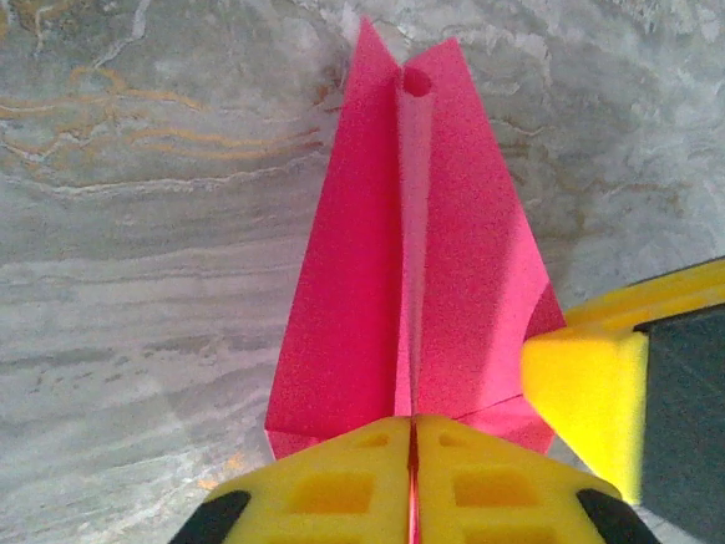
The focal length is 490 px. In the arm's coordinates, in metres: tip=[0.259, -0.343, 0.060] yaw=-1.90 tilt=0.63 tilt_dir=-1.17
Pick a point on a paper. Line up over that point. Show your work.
Paper: at (425, 289)
Going straight down, the gripper lands at: (359, 404)
Error right in the picture ≈ 0.015 m
Error up in the picture ≈ 0.027 m
Picture right, in the arm's axes = (cos(yaw), sin(yaw)) = (cos(-1.90), sin(-1.90)) = (-0.323, -0.946)
Picture up, in the arm's axes = (-sin(yaw), cos(yaw)) = (0.946, -0.323)
Move = error right × picture right + error up × picture up = 0.015 × (-0.323, -0.946) + 0.027 × (0.946, -0.323) = (0.021, -0.023) m
New position = tip + move = (0.259, -0.343) + (0.021, -0.023) = (0.280, -0.366) m
Distance to move = √(0.021² + (-0.023)²) = 0.031 m
Lined up before moving (within 0.02 m)? 0.031 ≥ 0.02, so no
